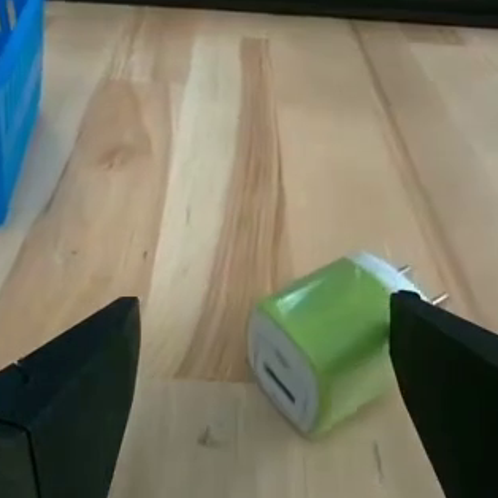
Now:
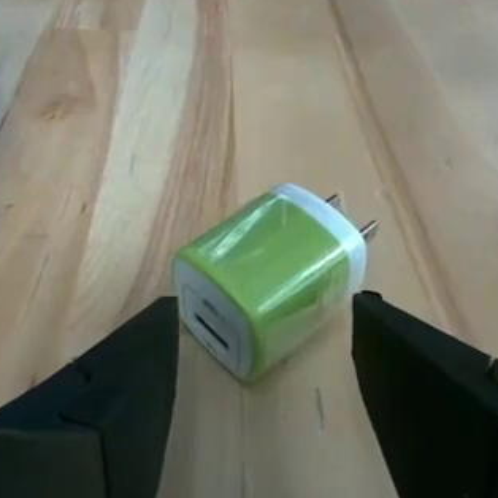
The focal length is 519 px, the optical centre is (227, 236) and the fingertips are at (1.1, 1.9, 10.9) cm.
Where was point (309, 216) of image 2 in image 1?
[381, 282]
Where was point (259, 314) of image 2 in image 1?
[327, 369]
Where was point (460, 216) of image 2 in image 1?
out of view
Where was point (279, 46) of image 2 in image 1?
[321, 105]
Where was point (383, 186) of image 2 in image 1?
[426, 244]
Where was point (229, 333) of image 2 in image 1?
[297, 386]
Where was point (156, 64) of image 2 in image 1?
[205, 118]
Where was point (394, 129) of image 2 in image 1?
[434, 188]
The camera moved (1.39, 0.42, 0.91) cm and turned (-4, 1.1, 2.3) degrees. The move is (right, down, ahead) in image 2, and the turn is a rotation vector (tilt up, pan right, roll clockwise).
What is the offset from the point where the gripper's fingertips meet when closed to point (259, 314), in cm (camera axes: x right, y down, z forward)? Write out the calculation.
Match in image 1: (327, 369)
Lens distortion: small
Corrected for the turn = (327, 369) rotated by (4, -1.1, -2.3) degrees = (320, 327)
Shift in x = 320 - 259 = 61 px
Pixels from centre = 320 - 227 = 93 px
Depth = (focal length · move right - pixels from centre · move ahead) / shift = (519 · 1.39 - 93 · 0.91) / 61 = (721.41 - 84.63) / 61 = 636.78 / 61 = 10.4 cm
Right of the camera = (x - centre x) · depth / focal length = (259 - 227) · 10.4 / 519 = 0.6 cm
Down from the camera = (y - centre y) · depth / focal length = (314 - 236) · 10.4 / 519 = 1.6 cm
From the fingertips = (right, down, depth) - fingertips = (0.6, 1.6, 10.4) - (1.1, 1.9, 10.9) = (-0.5, -0.3, -0.5) cm
Between the fingers? yes
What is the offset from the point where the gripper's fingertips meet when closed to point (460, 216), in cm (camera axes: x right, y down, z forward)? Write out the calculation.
Match in image 1: out of view, so can't triangulate
Estimated depth ≈ 16.0 cm
Right of the camera = (x - centre x) · depth / focal length = (460 - 227) · 16.0 / 519 = 7.2 cm
Down from the camera = (y - centre y) · depth / focal length = (216 - 236) · 16.0 / 519 = -0.6 cm
From the fingertips = (right, down, depth) - fingertips = (7.2, -0.6, 16.0) - (1.1, 1.9, 10.9) = (6.1, -2.5, 5.1) cm
Between the fingers? no
